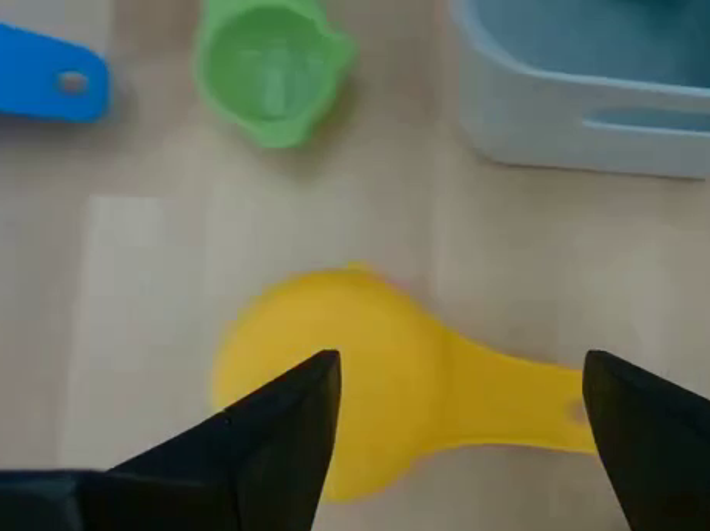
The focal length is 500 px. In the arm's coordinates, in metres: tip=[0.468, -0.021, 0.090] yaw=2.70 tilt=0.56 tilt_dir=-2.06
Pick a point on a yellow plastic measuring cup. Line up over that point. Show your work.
Yellow plastic measuring cup: pixel (462, 405)
Going straight down, the gripper lands at: (443, 374)
Offset right in the image ≈ 0.011 m
Offset up in the image ≈ -0.011 m
Image right, in the arm's axes = (cos(yaw), sin(yaw)) = (cos(2.70), sin(2.70)) = (-0.904, 0.427)
Image up, in the arm's axes = (-sin(yaw), cos(yaw)) = (-0.427, -0.904)
Move = offset right × image right + offset up × image up = 0.011 × (-0.904, 0.427) + (-0.011) × (-0.427, -0.904) = (-0.005, 0.015) m
New position = tip + move = (0.468, -0.021) + (-0.005, 0.015) = (0.463, -0.006) m
Length of the move = √((-0.005)² + 0.015²) = 0.016 m
Already lined up (within 0.02 m)? 0.016 < 0.02, so yes
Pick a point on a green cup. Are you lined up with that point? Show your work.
Green cup: pixel (274, 56)
Going straight down, the gripper lands at: (443, 374)
Offset right in the image ≈ -0.064 m
Offset up in the image ≈ 0.129 m
Image right, in the arm's axes = (cos(yaw), sin(yaw)) = (cos(2.70), sin(2.70)) = (-0.904, 0.427)
Image up, in the arm's axes = (-sin(yaw), cos(yaw)) = (-0.427, -0.904)
Move = offset right × image right + offset up × image up = -0.064 × (-0.904, 0.427) + 0.129 × (-0.427, -0.904) = (0.003, -0.144) m
New position = tip + move = (0.468, -0.021) + (0.003, -0.144) = (0.471, -0.165) m
Length of the move = √(0.003² + (-0.144)²) = 0.144 m
Lined up (within 0.02 m)? 0.144 ≥ 0.02, so no
